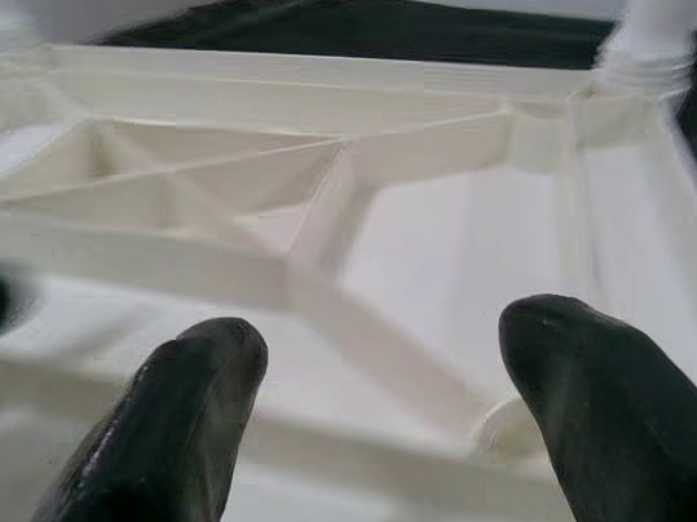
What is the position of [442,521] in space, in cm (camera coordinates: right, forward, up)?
(2.3, 12.8, -6.4)

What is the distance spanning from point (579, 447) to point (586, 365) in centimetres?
1.3

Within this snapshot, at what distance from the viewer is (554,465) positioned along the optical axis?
3.49 inches

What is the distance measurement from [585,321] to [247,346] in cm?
5.6

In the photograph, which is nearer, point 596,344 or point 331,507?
point 596,344

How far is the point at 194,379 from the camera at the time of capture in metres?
0.070

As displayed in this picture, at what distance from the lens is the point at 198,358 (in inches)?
2.93

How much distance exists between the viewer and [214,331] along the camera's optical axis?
8.8 centimetres

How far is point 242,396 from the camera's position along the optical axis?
8.9cm

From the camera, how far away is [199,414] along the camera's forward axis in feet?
0.218

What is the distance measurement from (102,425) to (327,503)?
0.084 m

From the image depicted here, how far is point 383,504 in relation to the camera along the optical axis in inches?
5.21

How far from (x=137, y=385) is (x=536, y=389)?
6.4 cm

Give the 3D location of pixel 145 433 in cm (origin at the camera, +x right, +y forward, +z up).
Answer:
(-2.4, 6.0, -2.0)

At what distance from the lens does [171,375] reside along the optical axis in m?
0.070

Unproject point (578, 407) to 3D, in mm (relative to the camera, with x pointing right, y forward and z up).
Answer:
(33, 74, -21)

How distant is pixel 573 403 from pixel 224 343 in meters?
0.054

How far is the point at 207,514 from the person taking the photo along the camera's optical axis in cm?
7.1
